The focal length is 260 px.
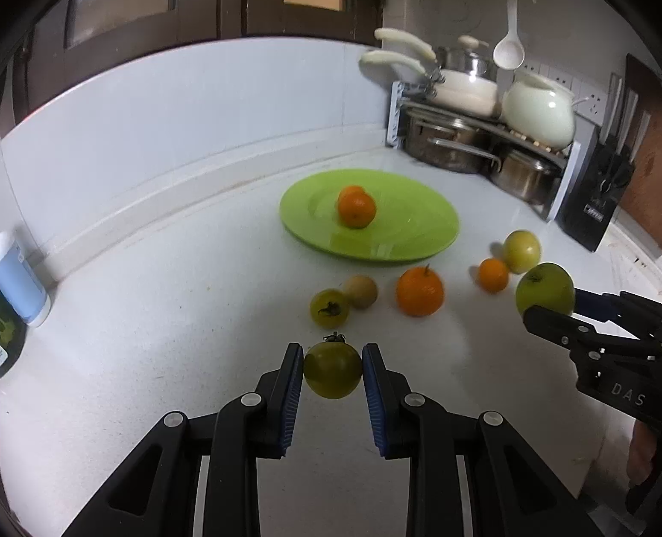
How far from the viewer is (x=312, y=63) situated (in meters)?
0.357

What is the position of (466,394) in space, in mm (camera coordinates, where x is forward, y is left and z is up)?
(156, -99, -90)

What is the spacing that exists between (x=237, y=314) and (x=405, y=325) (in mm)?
140

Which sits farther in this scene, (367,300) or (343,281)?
(343,281)

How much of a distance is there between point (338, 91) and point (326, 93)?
0.033 m

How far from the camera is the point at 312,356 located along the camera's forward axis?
111 millimetres

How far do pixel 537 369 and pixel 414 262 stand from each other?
16.5 cm

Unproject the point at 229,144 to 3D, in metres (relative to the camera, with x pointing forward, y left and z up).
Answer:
(0.360, 0.160, 0.197)

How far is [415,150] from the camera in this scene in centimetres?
50.5

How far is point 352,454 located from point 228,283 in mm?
183

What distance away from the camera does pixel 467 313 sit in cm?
21.3

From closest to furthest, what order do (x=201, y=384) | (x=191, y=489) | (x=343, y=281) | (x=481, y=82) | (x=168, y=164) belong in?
(x=191, y=489) → (x=201, y=384) → (x=343, y=281) → (x=168, y=164) → (x=481, y=82)

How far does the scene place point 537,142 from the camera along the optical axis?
31.5 centimetres

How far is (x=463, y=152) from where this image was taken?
1.458 feet

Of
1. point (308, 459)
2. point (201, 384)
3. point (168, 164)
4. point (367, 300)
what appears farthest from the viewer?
point (168, 164)

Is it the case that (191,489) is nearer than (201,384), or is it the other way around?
(191,489)

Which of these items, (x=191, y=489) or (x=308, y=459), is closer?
(x=191, y=489)

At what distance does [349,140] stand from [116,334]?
0.515 meters

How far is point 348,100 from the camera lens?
1.489 feet

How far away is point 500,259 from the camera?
0.896ft

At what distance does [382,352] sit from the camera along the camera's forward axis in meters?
0.185

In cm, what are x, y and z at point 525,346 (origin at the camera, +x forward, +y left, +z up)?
(18.2, -17.6, -6.8)

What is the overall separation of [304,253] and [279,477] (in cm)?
20.5
